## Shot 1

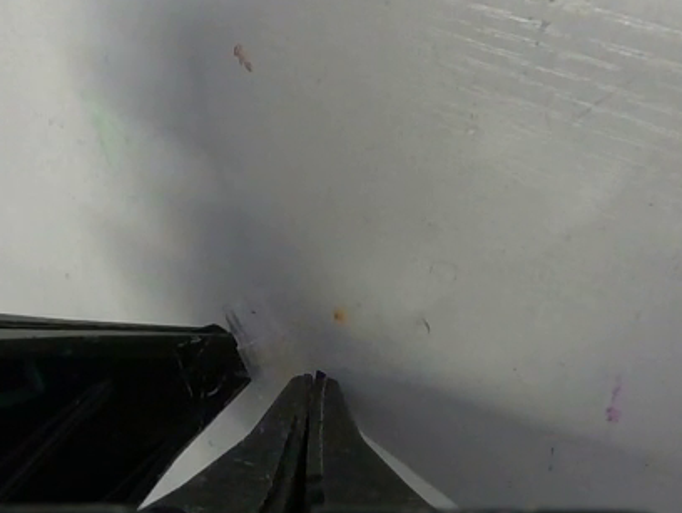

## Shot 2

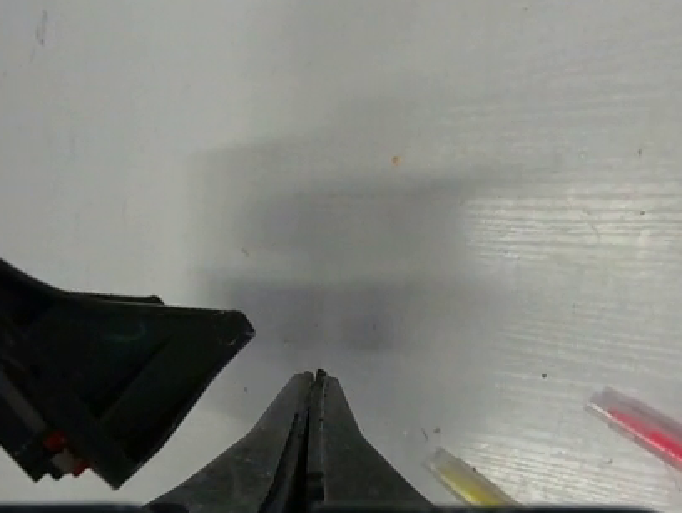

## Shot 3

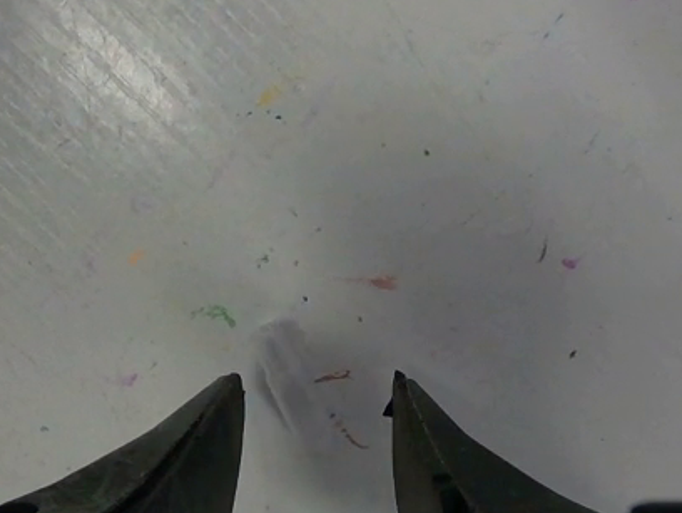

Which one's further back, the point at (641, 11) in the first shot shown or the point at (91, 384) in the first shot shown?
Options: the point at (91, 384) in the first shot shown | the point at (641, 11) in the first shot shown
the point at (91, 384) in the first shot shown
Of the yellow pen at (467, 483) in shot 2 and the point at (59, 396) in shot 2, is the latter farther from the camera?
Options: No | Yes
No
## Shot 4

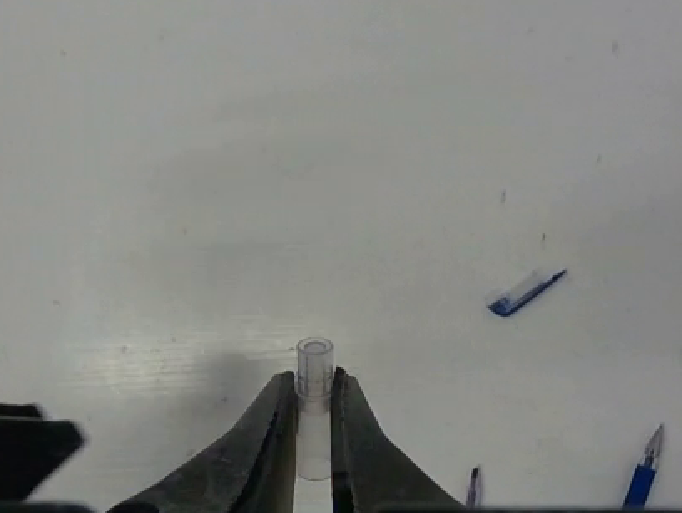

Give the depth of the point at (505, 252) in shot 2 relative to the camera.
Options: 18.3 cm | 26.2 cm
26.2 cm
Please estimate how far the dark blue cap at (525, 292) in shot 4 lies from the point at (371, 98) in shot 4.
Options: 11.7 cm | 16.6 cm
16.6 cm
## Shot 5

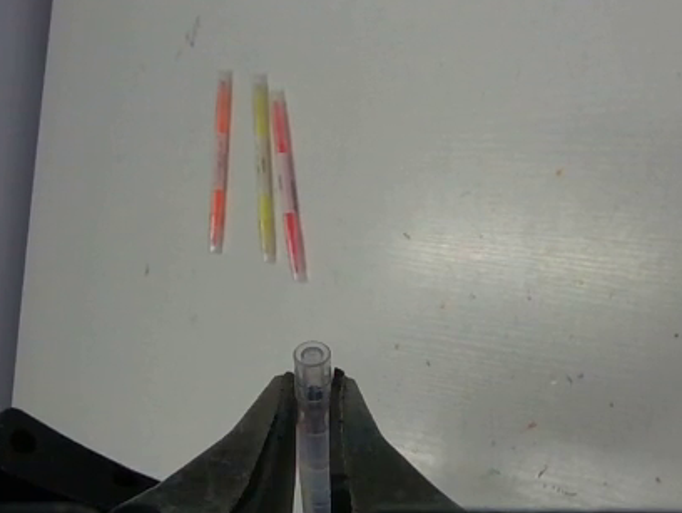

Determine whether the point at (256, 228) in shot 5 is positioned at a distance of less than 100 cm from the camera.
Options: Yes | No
Yes
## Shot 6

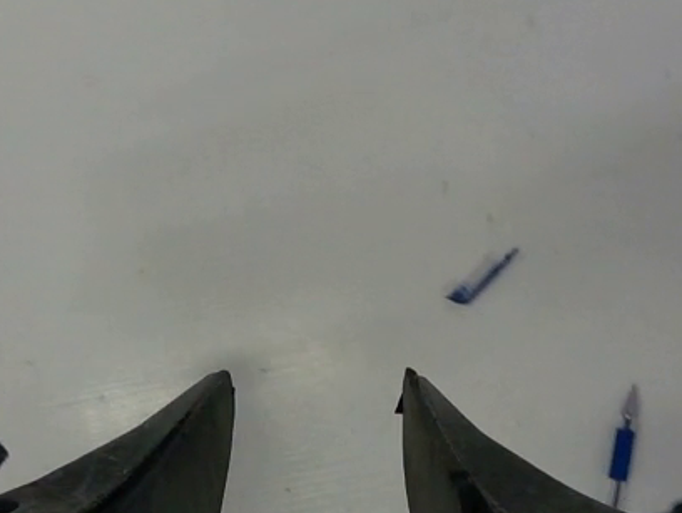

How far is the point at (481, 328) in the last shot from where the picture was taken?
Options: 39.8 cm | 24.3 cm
39.8 cm
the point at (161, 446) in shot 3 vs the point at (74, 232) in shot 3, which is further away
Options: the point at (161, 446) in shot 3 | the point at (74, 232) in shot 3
the point at (74, 232) in shot 3
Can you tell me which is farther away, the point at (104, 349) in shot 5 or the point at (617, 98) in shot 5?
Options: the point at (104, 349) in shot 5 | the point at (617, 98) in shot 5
the point at (104, 349) in shot 5
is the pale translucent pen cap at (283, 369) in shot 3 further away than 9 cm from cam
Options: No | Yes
Yes
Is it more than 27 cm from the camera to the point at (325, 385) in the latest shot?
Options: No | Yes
Yes
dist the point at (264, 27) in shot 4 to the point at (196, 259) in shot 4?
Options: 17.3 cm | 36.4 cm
17.3 cm
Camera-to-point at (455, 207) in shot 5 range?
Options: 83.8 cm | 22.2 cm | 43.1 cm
43.1 cm
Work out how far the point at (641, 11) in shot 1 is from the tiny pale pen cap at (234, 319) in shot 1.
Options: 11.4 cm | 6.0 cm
11.4 cm
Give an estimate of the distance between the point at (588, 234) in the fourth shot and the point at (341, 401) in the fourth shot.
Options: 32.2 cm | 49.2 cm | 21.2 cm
32.2 cm
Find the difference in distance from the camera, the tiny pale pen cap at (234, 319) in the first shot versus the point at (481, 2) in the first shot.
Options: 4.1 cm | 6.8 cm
6.8 cm
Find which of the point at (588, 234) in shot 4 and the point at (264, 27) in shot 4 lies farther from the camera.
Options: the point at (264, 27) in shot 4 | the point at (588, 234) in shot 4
the point at (264, 27) in shot 4
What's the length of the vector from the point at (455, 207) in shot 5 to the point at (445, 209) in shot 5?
0.7 cm.
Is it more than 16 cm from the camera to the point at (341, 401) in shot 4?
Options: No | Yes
No
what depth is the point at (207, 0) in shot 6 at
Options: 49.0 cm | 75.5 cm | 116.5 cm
49.0 cm
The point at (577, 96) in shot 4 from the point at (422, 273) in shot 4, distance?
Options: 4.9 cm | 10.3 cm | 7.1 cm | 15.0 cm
15.0 cm
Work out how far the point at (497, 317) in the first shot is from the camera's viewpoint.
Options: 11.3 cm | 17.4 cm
11.3 cm
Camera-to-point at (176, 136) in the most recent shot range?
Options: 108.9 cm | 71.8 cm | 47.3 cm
47.3 cm
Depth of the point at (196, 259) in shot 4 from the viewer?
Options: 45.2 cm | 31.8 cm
45.2 cm
